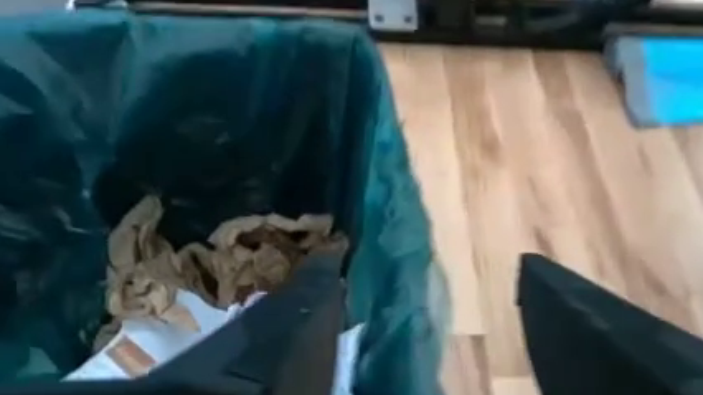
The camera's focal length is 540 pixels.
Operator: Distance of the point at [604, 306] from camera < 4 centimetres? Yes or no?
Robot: no
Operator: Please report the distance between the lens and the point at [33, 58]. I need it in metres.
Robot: 0.212 metres
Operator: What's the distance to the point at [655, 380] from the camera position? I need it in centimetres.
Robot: 6.0 centimetres
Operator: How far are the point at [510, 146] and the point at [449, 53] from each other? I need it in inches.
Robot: 5.3 inches
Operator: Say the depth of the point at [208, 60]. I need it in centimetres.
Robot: 22.1 centimetres
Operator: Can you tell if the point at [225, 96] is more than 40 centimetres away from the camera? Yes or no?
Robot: no
